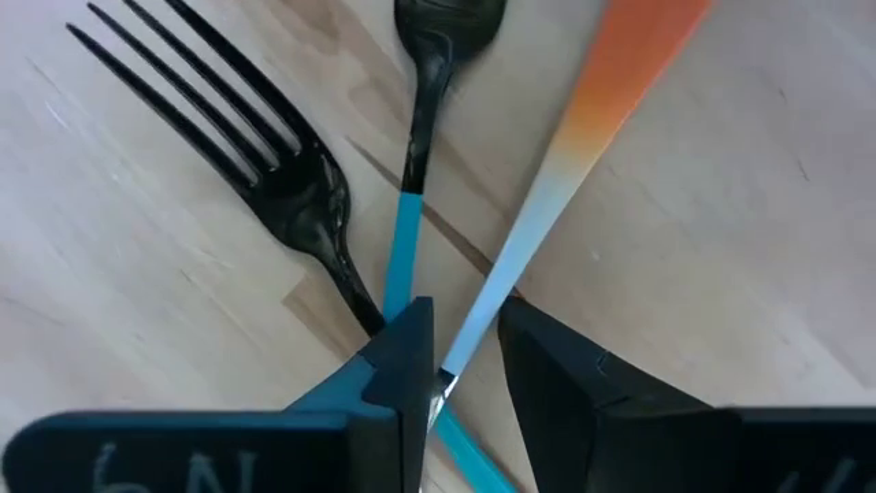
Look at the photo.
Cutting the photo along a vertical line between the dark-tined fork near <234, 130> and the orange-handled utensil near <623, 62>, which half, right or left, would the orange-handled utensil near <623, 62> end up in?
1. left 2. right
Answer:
2.
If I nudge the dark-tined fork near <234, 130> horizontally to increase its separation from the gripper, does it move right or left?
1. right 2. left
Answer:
2.
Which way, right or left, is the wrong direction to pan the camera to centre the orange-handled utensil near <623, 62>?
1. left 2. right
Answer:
1.
